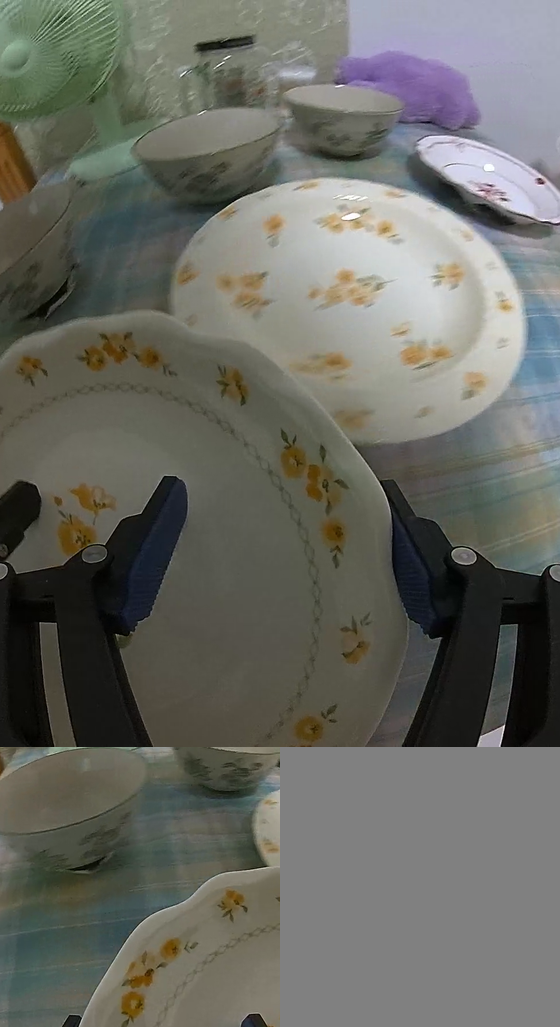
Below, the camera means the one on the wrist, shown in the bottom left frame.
30 cm: is the tablecloth near (27, 934) farther than that from the camera? Answer yes or no.
no

Which of these two is further from the camera: the scalloped plate near (236, 991), pixel (240, 843)?
pixel (240, 843)

Camera-to-pixel (56, 790) range? In centimetres, please. Digits only.
24

Does the gap between the lens and pixel (247, 844) exceed 10 cm? Answer yes or no.
yes

how much further is pixel (133, 763) than pixel (228, 938) from the cam
In centimetres, please. Digits only.
9

Is pixel (38, 804) more distant from the camera than 42 cm? Answer yes or no.
no

